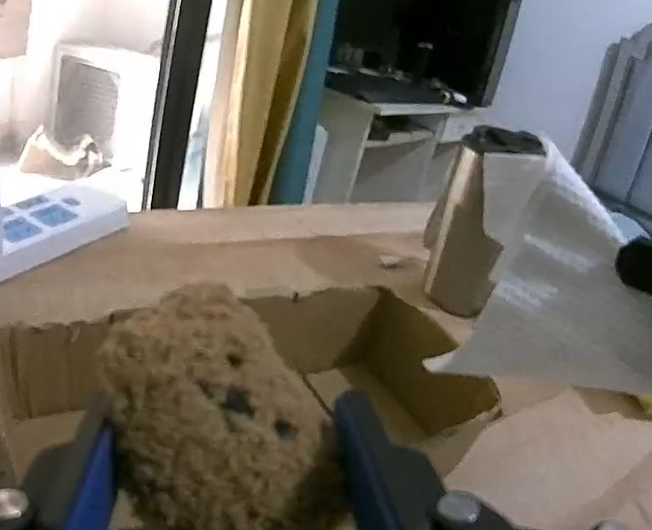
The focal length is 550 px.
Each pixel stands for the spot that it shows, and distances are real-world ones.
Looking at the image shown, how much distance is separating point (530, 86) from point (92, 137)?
1.95 metres

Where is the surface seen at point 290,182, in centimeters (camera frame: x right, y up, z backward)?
(-8.3, 19.9, -130.5)

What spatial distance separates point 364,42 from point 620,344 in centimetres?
172.8

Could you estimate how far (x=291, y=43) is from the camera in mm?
1074

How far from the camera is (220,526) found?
3.75 inches

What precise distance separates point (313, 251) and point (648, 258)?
0.39 m

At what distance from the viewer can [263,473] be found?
0.333 feet

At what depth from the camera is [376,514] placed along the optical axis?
8.5 cm

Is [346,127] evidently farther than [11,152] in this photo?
No

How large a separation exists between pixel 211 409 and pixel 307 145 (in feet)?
4.05

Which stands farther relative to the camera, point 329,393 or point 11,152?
point 11,152

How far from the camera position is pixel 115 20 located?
2.23 meters

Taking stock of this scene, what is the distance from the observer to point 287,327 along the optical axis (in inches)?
13.58

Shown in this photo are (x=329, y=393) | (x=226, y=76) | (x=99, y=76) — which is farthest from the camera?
(x=99, y=76)

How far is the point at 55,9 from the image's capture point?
209.6cm

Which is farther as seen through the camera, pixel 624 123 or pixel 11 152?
pixel 11 152

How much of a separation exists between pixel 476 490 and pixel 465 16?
1.80 metres

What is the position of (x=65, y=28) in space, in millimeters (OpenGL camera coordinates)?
(-1185, 1131, -2180)

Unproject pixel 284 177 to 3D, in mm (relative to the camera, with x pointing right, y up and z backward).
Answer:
(-95, 208, -1277)

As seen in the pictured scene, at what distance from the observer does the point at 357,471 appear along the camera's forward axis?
0.325 ft

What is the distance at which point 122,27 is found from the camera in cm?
224.3

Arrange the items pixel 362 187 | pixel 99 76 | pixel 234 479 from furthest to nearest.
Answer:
pixel 99 76 → pixel 362 187 → pixel 234 479

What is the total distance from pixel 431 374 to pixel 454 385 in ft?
0.07
